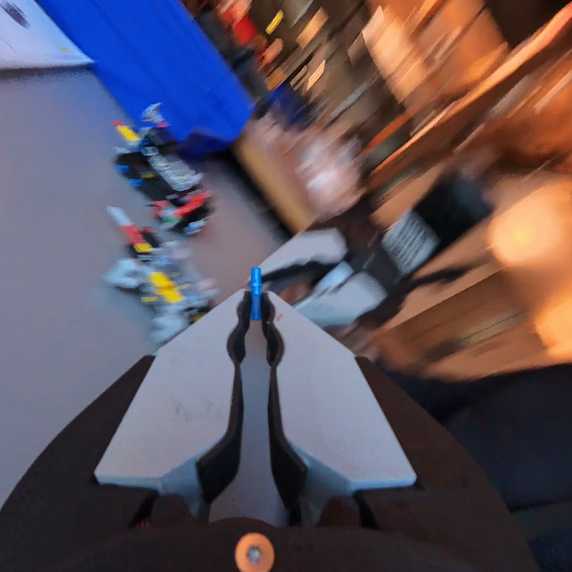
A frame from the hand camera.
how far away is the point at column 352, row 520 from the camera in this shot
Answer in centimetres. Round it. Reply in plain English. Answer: From the viewpoint of this photo, the point at column 352, row 520 is 5 cm away.
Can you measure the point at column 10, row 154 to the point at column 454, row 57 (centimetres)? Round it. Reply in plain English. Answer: Taking depth into account, the point at column 10, row 154 and the point at column 454, row 57 are 554 cm apart.
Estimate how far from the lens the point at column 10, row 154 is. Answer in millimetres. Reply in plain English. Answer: The depth of the point at column 10, row 154 is 210 mm.
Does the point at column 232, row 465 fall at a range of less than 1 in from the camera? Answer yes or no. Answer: no
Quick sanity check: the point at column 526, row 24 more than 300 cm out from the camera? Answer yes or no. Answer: yes
